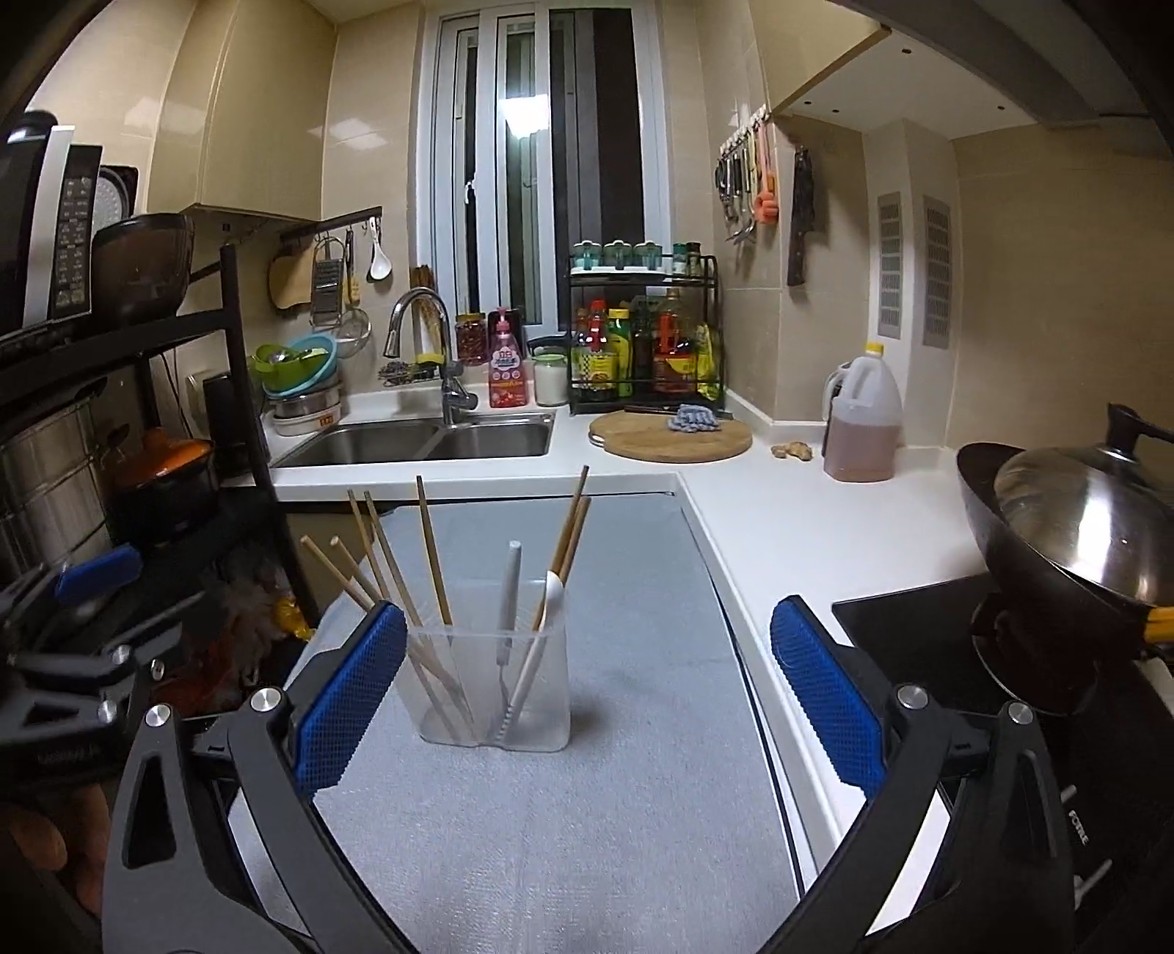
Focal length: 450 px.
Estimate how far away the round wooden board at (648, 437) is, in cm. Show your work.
True size ≈ 33.3 cm
Opposite edges: (590, 432), (750, 446)
Size in pixels = √((750 - 590)² + (446 - 432)²) = 161 px
Depth = focal length × true size / size in pixels = 450 × 33.3 / 161 = 93.1 cm
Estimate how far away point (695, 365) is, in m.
1.112
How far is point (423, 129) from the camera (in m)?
1.030
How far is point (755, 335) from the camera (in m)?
0.906
